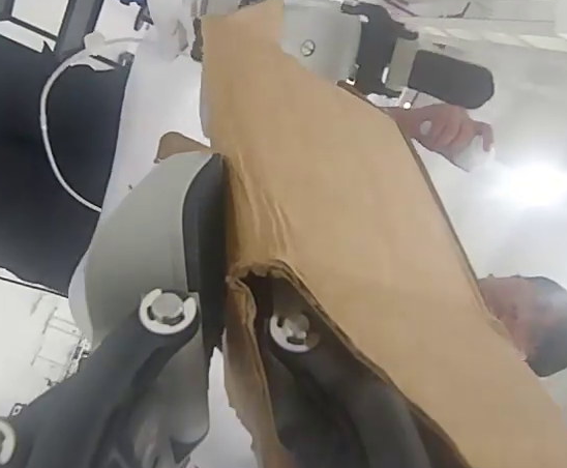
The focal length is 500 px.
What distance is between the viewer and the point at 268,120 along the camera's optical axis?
0.114 meters

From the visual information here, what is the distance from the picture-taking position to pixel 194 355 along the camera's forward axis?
9.1 centimetres

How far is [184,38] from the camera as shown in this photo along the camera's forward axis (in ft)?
1.204

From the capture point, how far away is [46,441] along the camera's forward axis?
6.8 cm

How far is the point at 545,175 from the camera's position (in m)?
6.069

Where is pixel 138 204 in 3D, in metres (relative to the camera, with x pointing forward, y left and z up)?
(0.109, 0.032, 0.007)

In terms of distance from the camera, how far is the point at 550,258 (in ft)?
18.929

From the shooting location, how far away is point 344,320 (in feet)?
0.289

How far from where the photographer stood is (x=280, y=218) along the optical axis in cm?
10.0

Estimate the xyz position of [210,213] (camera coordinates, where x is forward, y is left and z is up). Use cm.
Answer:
(10.8, 1.6, 0.4)

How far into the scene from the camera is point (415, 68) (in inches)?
10.05

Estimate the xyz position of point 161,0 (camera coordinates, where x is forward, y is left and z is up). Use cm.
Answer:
(35.5, 9.1, 17.6)
